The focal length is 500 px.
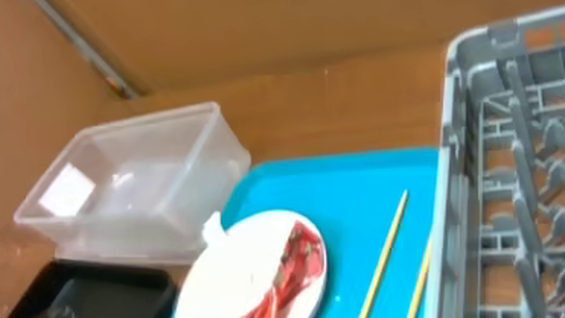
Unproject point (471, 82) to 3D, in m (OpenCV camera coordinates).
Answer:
(0.203, -0.082, 0.519)

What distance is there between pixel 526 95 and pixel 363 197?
20.6 cm

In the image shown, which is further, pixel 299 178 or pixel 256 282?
pixel 299 178

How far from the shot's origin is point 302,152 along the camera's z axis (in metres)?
0.674

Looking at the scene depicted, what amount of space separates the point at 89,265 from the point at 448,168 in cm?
53.0

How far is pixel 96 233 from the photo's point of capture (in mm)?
672

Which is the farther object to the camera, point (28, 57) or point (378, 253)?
point (28, 57)

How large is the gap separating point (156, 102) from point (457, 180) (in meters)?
0.752

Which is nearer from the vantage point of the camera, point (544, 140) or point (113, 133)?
point (544, 140)

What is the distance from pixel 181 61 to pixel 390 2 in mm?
443

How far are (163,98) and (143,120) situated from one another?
0.285 metres

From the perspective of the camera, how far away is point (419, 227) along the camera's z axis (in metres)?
0.490

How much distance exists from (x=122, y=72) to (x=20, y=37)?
0.204 metres

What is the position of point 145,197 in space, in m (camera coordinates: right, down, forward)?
(-0.212, 0.059, 0.787)

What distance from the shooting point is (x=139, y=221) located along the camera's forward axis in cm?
59.1

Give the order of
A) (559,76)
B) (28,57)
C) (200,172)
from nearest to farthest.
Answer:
(559,76) → (200,172) → (28,57)

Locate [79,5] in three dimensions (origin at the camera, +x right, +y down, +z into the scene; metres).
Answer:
(-0.380, -0.289, 0.949)

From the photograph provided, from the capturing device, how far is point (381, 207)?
1.751 ft

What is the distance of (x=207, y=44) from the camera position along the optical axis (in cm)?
88.6

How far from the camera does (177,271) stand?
0.635 meters

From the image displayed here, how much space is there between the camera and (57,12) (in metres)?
1.015

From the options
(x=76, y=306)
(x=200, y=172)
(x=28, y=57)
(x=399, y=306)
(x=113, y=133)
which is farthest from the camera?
(x=28, y=57)

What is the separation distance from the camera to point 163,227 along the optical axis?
0.590 m
